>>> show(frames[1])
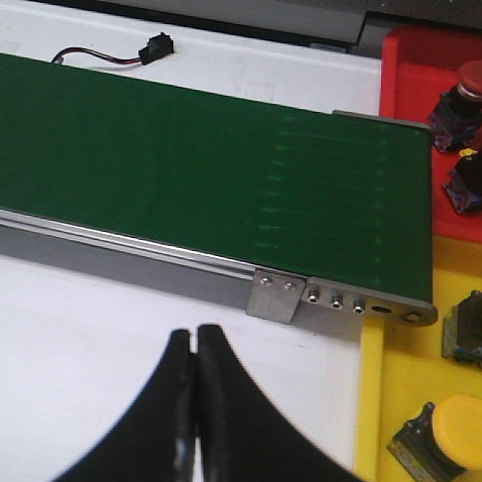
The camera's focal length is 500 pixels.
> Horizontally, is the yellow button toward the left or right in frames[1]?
right
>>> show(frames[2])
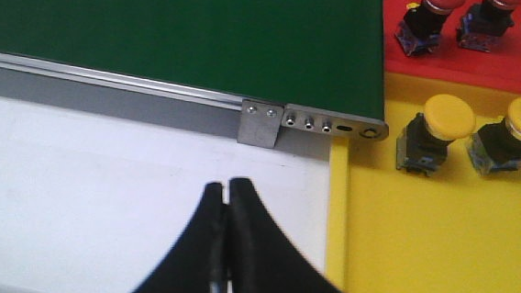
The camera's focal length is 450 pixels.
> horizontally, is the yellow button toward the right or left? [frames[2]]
right
